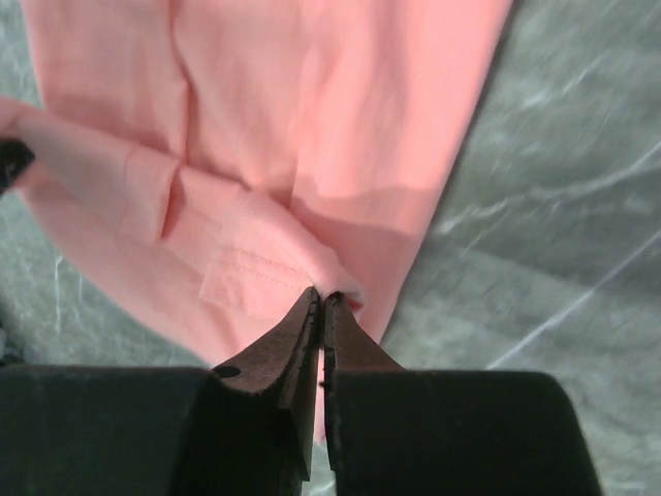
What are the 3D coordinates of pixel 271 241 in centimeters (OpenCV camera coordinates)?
(-2.9, -0.2, 17.6)

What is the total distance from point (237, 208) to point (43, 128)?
0.12 m

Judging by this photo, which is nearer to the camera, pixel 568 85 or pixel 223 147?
pixel 568 85

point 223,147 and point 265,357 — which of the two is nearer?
point 265,357

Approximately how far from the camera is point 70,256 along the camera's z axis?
0.845ft

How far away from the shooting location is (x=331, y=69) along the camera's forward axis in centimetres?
16.1

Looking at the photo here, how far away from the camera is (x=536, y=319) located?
17.1 cm

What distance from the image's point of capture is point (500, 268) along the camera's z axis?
0.553 ft

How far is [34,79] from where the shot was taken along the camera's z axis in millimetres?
253

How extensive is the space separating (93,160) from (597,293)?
0.24 metres

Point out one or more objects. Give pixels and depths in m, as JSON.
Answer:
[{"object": "stitched hem", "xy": [247, 270], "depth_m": 0.191}]

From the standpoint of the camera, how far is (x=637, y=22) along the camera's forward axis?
118mm

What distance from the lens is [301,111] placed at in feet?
0.57

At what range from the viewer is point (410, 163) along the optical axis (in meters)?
0.16

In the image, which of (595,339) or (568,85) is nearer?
(568,85)

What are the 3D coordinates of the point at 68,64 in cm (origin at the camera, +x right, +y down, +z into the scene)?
(-15.0, -10.0, 22.3)

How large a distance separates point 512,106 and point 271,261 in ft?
0.38

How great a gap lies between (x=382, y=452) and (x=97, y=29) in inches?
9.88
